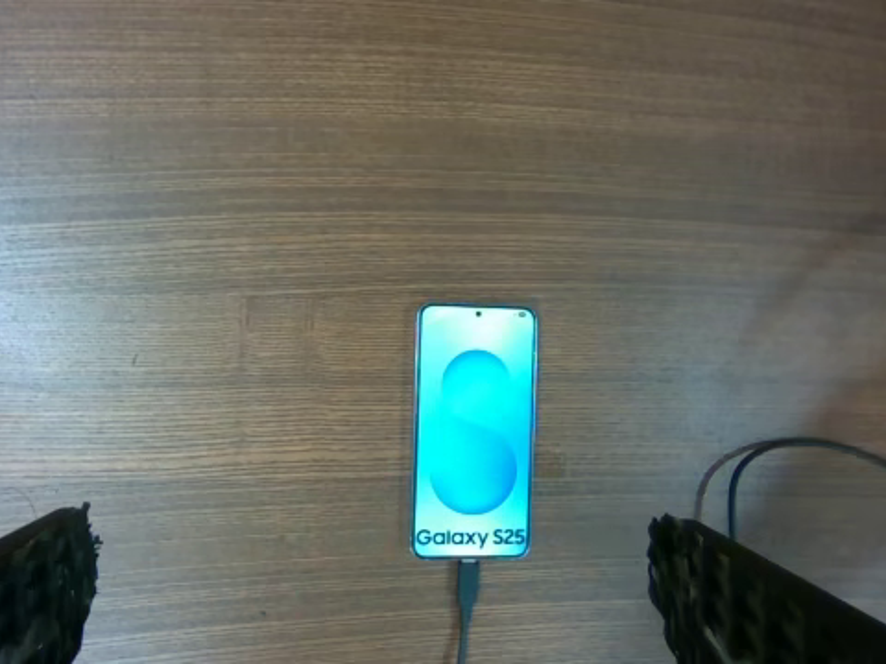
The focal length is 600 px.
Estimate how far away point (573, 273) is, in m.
0.36
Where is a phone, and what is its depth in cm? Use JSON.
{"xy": [477, 340], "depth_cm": 34.7}
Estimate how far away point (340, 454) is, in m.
0.34
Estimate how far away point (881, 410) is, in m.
0.39
